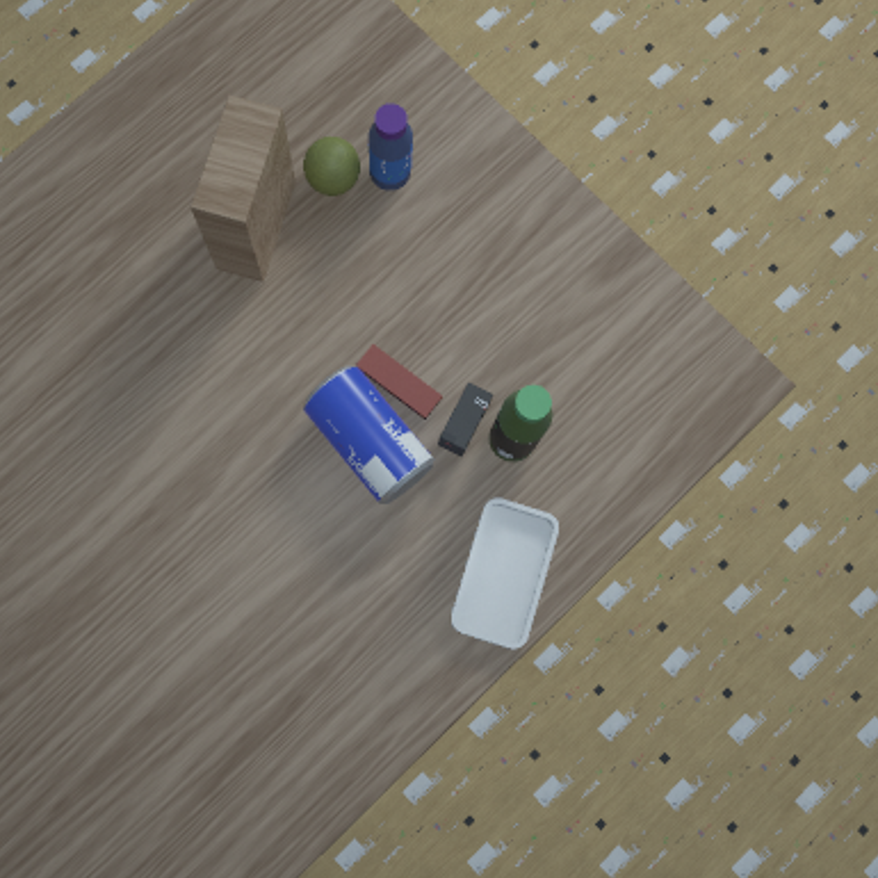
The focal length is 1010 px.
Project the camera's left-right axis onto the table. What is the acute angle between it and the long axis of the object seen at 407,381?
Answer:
~37 degrees
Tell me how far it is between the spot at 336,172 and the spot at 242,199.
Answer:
~5.5 inches
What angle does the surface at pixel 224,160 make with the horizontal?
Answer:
~0 degrees
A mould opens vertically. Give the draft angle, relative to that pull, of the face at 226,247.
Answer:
~0 degrees
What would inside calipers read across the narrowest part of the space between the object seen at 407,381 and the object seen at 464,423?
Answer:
~0.7 inches
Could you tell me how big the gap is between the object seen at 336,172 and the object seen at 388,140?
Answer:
~0.4 inches
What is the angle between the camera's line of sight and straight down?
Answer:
~13 degrees
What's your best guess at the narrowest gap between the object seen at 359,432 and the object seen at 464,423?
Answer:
~0.7 inches
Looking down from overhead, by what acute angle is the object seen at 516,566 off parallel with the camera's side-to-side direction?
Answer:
~73 degrees
